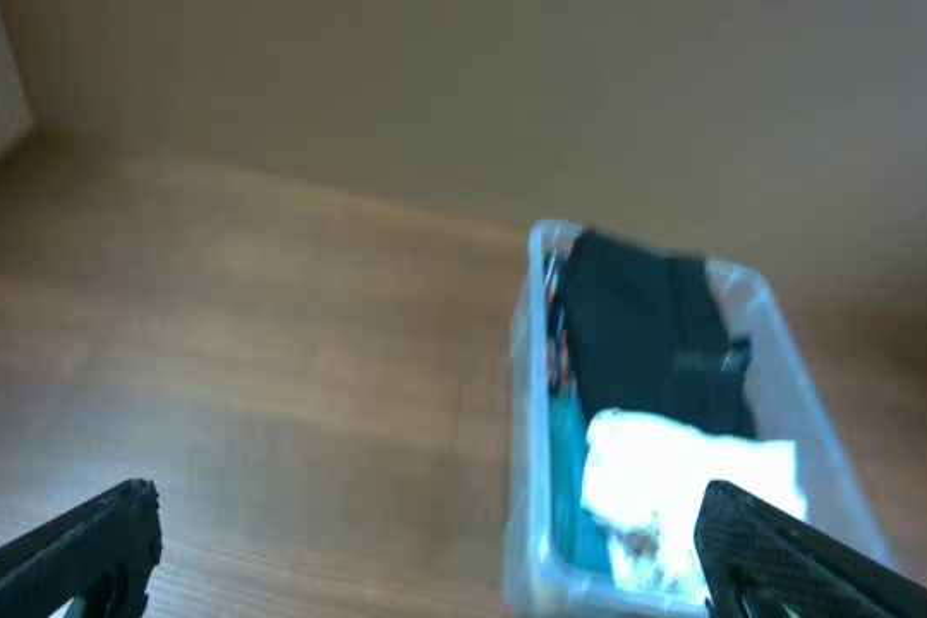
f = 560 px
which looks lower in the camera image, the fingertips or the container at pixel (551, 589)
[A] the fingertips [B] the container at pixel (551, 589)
B
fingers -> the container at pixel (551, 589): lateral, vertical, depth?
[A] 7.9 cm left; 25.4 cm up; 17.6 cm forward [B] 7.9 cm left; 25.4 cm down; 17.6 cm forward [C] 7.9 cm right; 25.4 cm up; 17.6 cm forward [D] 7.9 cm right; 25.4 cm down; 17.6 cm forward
D
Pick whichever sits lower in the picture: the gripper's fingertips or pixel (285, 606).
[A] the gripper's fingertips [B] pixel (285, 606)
B
